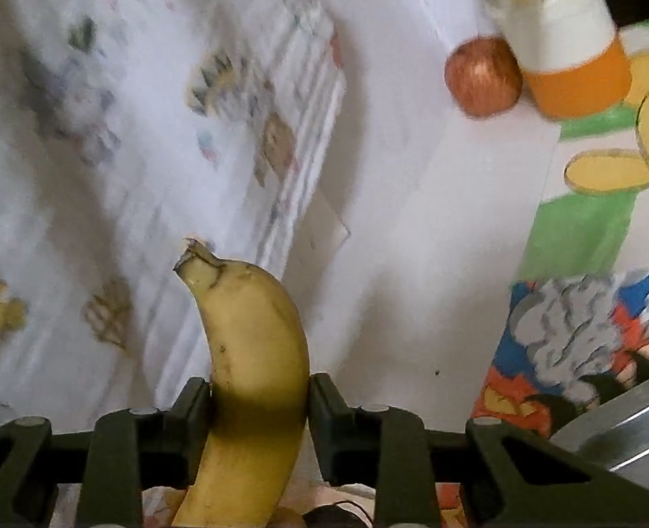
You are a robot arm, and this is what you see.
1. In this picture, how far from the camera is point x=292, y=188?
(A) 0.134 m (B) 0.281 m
(B)
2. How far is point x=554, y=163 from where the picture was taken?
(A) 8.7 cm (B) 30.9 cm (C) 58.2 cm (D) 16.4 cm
(B)
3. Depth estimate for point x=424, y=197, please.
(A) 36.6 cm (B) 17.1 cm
(A)
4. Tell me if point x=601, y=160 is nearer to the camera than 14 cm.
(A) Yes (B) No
(B)
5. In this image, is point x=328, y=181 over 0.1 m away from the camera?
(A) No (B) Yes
(B)
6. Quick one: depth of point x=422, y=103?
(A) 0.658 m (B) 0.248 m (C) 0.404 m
(C)
